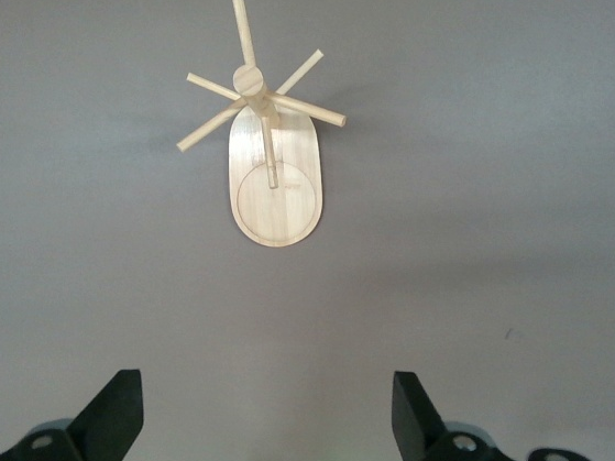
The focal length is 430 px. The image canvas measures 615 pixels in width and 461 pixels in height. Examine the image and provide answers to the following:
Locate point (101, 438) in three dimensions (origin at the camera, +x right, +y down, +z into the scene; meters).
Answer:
(-0.058, 0.059, 0.117)

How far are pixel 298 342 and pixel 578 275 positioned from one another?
44.8 cm

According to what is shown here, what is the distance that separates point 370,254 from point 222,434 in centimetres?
38.6

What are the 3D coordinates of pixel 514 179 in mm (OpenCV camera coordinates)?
(310, -76, 648)

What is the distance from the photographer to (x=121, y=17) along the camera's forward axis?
0.606 metres

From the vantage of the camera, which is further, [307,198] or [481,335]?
[481,335]

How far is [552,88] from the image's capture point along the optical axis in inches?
24.86

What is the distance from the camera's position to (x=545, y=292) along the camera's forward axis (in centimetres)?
67.3

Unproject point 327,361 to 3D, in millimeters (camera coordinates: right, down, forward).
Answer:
(31, 210, 683)

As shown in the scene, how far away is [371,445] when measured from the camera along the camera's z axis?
705 mm

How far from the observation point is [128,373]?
14.2 cm

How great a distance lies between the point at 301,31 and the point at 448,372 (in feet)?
1.875

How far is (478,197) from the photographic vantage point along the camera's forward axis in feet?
2.134

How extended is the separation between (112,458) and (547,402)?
2.492 feet

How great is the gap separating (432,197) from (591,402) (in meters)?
0.431

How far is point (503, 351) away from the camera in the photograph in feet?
2.250

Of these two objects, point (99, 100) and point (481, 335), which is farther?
point (481, 335)

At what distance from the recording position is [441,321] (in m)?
0.677

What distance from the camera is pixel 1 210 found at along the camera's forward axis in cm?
64.1

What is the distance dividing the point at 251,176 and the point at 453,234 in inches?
12.59

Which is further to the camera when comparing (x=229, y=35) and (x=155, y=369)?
(x=155, y=369)
